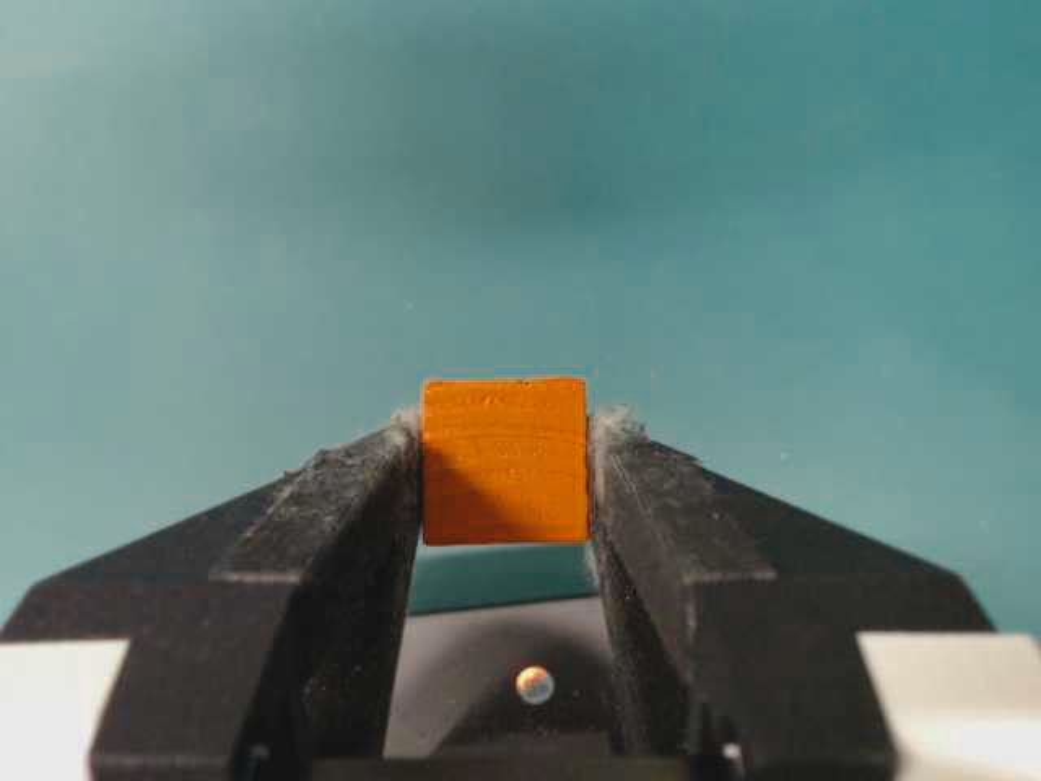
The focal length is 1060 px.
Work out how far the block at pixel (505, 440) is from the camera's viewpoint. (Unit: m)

~0.140 m.

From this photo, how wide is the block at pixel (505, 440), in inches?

~0.8 in.

